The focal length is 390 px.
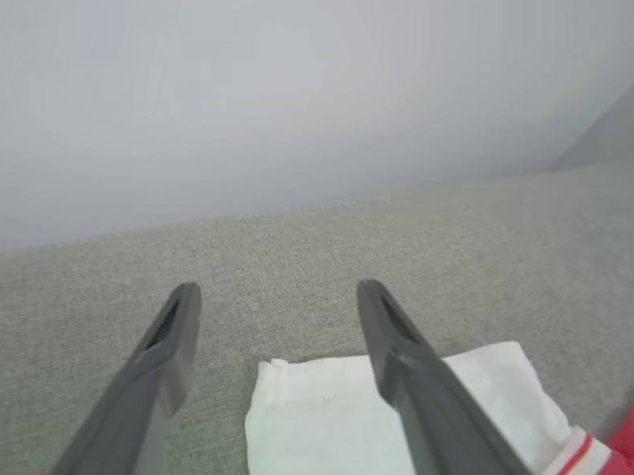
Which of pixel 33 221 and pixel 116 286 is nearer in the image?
pixel 116 286

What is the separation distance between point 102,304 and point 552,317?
0.276 meters

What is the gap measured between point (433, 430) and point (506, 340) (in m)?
0.200

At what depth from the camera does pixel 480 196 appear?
339 mm

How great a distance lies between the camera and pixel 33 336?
186 millimetres

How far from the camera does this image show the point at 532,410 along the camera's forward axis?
204 mm

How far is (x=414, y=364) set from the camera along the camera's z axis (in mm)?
78

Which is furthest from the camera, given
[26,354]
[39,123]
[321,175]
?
[321,175]

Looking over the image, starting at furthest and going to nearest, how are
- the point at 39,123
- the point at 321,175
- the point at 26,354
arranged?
the point at 321,175
the point at 39,123
the point at 26,354

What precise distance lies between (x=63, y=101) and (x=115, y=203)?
0.342 feet

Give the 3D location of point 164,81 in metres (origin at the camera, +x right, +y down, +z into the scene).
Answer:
(-0.107, -0.110, 0.263)

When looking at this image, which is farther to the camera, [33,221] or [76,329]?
[33,221]

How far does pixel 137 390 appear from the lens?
71 millimetres

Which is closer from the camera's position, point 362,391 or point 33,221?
point 362,391

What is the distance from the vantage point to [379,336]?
8.8 cm

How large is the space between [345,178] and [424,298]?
18.1 cm

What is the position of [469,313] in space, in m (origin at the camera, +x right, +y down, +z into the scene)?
(0.094, 0.046, 0.253)

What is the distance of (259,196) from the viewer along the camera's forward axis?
1.247ft

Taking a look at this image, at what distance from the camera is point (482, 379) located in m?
0.217

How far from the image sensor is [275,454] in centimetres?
17.5

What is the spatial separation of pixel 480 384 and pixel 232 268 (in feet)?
0.498

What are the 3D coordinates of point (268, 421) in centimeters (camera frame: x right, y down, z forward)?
(-2.3, 8.6, 18.4)

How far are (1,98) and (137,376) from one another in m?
0.264
